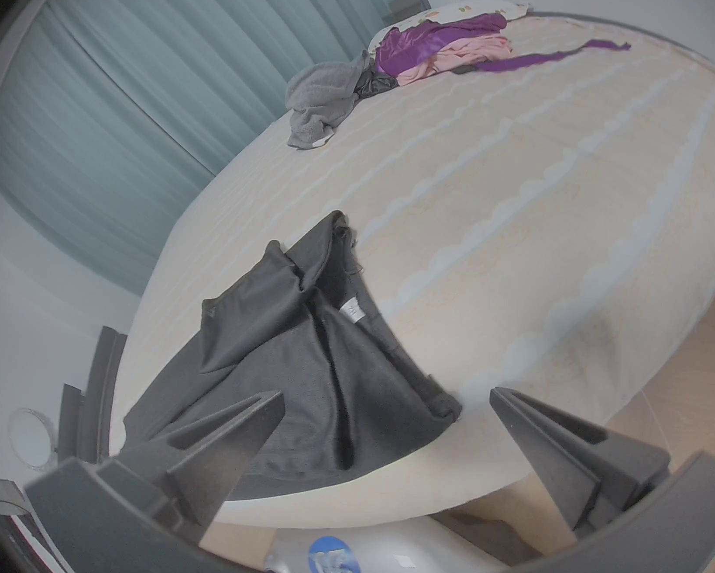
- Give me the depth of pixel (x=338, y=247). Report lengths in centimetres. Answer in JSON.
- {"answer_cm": 19}
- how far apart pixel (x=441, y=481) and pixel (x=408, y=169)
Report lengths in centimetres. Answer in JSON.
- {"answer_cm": 25}
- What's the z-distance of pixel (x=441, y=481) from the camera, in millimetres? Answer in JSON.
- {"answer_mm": 91}
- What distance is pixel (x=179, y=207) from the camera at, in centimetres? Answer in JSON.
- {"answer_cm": 145}
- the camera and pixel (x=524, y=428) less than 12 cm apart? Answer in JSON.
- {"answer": true}
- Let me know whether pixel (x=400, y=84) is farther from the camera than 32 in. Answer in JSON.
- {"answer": false}
